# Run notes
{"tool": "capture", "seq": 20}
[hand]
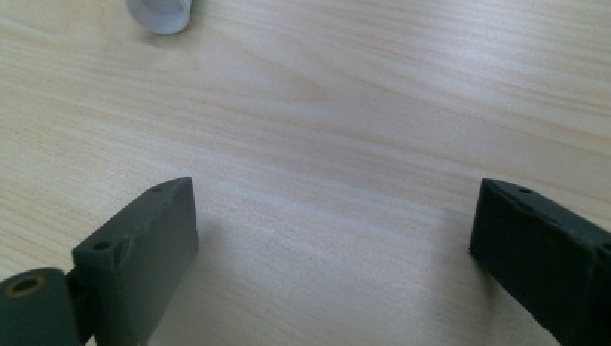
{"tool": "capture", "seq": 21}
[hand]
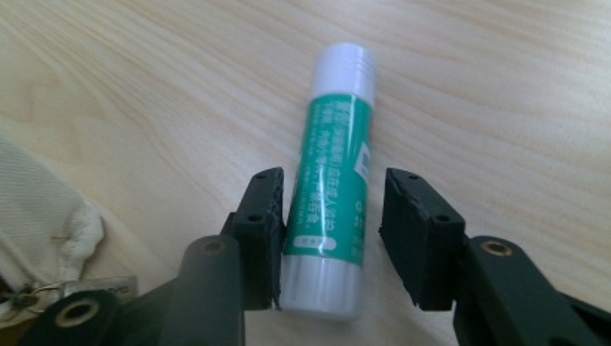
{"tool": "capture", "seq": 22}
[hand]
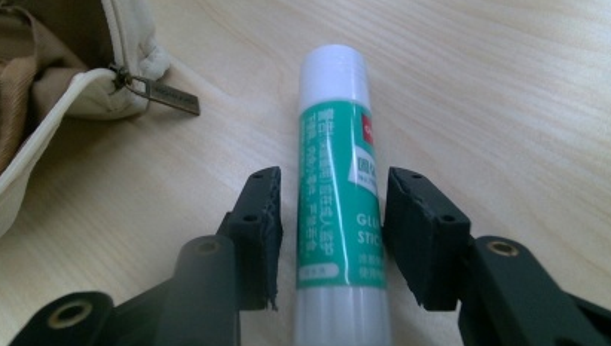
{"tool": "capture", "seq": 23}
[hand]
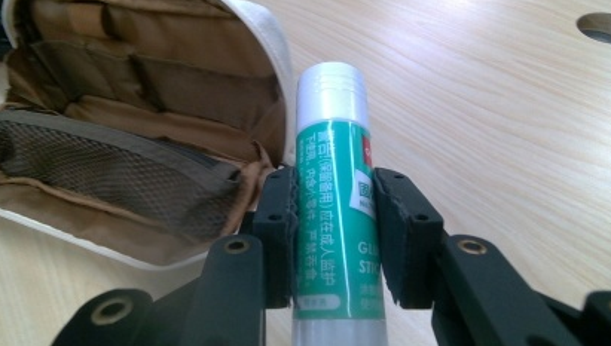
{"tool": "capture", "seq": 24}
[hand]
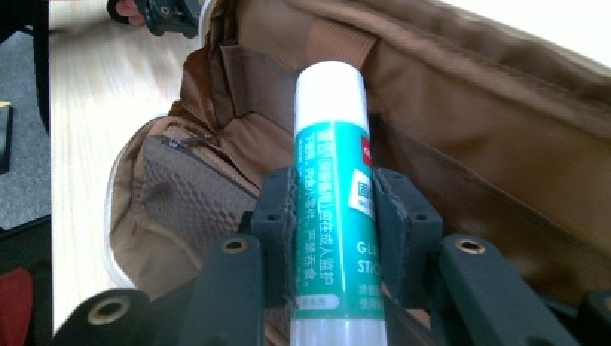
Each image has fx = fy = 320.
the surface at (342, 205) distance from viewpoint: 0.088 meters
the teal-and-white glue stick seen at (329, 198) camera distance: 0.089 meters
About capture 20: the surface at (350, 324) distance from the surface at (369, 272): 0.017 meters
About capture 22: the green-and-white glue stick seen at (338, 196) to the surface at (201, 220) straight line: 0.056 meters
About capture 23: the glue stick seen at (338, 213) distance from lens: 0.088 meters
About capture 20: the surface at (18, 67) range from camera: 0.141 meters
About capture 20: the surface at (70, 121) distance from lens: 0.128 meters
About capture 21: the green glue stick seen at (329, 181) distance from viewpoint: 0.091 meters
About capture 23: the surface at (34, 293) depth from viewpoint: 0.199 meters
